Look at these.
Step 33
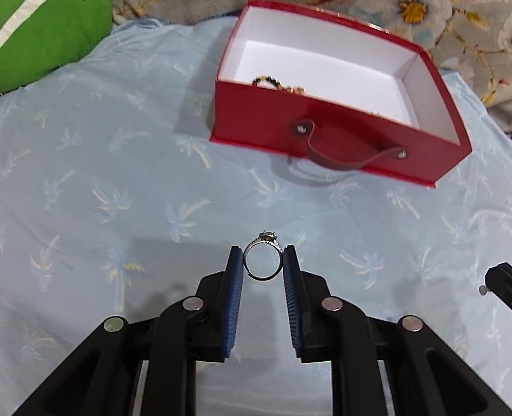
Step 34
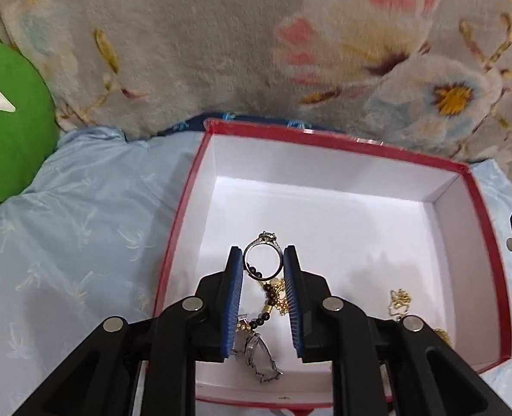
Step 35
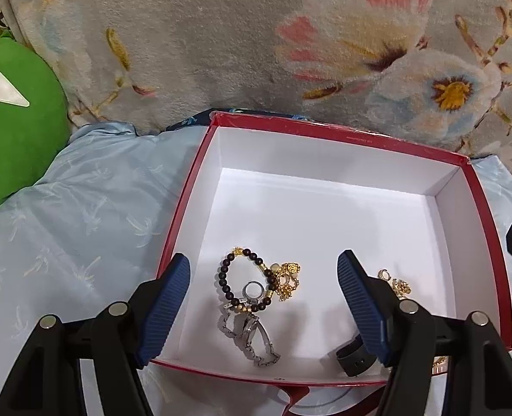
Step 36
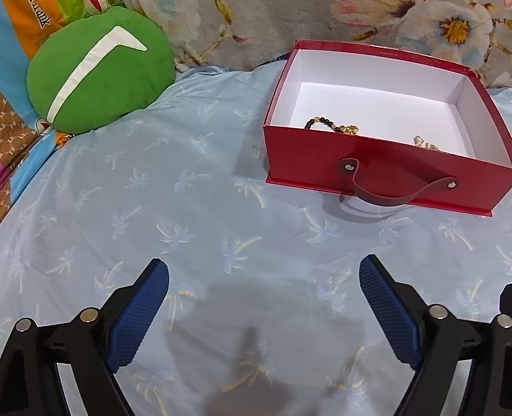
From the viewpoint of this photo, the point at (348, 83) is 42.7 centimeters away.
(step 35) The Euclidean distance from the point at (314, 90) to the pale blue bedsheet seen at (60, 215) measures 39.6 centimeters.
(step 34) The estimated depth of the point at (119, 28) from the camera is 23.4 centimeters.
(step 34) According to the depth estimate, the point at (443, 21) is 18.4 centimeters from the camera.
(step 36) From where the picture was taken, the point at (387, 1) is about 32.7 centimeters away.
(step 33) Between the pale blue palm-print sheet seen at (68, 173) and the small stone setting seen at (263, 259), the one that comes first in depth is the small stone setting.
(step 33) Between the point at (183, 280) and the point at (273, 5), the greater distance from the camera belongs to the point at (273, 5).
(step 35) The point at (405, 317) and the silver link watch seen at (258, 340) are 19.4 centimeters apart.
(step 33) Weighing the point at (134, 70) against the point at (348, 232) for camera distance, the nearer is the point at (348, 232).
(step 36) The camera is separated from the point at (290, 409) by 17.2 centimeters.
